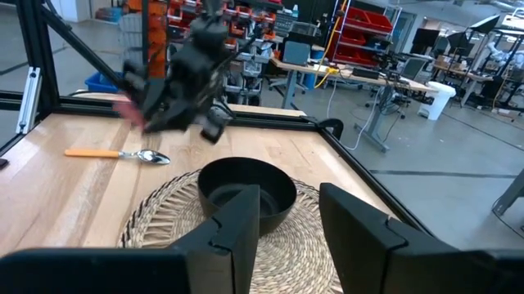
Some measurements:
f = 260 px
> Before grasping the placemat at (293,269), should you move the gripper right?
yes
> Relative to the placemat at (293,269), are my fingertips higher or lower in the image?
higher
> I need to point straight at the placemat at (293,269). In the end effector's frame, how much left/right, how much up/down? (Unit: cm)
3.1 centimeters right / 23.0 centimeters down
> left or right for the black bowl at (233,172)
left
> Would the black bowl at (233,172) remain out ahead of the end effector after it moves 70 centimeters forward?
no
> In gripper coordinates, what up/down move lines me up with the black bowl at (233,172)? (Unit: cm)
15.9 centimeters down
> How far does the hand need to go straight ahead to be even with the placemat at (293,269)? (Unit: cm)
about 18.7 centimeters
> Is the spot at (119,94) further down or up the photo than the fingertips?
up
